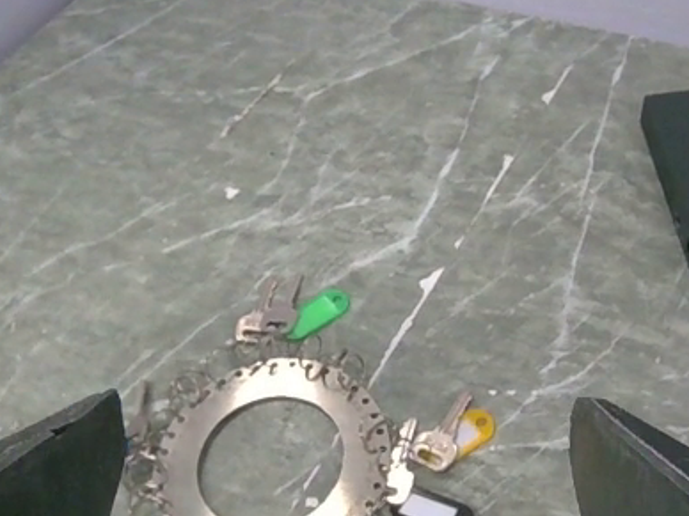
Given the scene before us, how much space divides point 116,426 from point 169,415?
1.130ft

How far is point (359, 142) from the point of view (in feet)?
1.976

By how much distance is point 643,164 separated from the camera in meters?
0.536

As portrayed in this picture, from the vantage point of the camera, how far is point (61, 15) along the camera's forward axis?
801 mm

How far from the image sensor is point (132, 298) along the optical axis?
0.543 metres

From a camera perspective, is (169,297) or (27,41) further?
(27,41)

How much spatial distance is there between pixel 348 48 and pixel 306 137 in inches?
4.36

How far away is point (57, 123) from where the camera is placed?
0.688 meters

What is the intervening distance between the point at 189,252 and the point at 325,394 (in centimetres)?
16.4

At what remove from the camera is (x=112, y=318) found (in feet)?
1.757

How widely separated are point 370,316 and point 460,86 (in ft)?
0.747

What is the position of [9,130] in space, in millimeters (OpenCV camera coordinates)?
(-292, -110, 695)

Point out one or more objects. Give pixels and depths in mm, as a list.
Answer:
- yellow-headed key (471,430): 432 mm
- black-tagged key (434,515): 400 mm
- green-headed key (316,316): 502 mm

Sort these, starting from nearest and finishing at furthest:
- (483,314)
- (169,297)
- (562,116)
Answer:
(483,314) → (169,297) → (562,116)

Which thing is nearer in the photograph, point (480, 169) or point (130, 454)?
point (130, 454)

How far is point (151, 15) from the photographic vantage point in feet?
2.523

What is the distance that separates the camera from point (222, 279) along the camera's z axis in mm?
539

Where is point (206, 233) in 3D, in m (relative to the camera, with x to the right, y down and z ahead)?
(-0.100, -0.017, 0.570)
